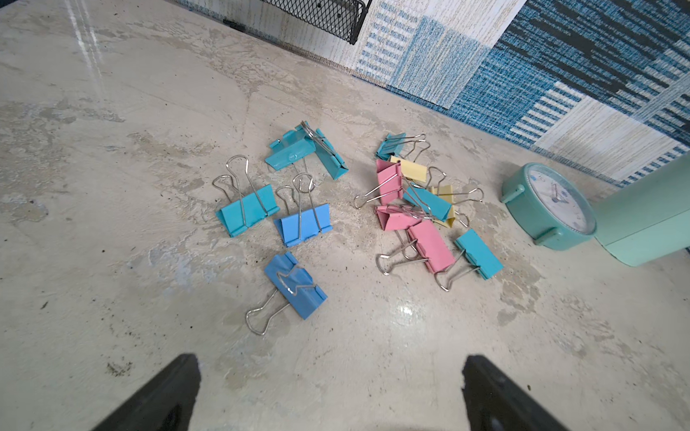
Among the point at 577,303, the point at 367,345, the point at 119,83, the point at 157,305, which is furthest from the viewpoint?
the point at 577,303

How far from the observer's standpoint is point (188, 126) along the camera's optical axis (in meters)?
0.274

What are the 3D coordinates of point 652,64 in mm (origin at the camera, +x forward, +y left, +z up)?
(466, -496, 228)

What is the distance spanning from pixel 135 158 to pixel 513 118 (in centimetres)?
60.4

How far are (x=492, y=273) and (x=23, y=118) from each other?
45.1 centimetres

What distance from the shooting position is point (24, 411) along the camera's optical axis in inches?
5.46

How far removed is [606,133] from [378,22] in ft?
1.620

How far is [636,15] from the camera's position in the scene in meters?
0.418

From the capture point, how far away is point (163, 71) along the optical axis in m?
0.302

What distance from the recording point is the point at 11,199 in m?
0.184

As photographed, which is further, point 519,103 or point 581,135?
point 581,135

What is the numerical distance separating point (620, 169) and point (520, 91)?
0.330 m

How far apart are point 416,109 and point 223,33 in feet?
1.023

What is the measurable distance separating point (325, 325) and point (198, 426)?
9.9 cm

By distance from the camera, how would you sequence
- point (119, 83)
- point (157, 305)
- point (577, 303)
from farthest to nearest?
point (577, 303) > point (119, 83) > point (157, 305)

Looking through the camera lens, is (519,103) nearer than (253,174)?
No

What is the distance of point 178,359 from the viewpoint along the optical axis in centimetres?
8.4

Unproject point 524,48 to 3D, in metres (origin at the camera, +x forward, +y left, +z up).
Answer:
(0.450, -0.286, 0.250)

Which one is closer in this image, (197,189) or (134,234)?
(134,234)

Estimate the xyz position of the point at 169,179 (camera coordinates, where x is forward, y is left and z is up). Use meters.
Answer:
(0.236, 0.154, 0.030)

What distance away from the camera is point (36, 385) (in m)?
0.145

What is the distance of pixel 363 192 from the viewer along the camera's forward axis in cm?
31.7

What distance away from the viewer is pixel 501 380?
0.282ft
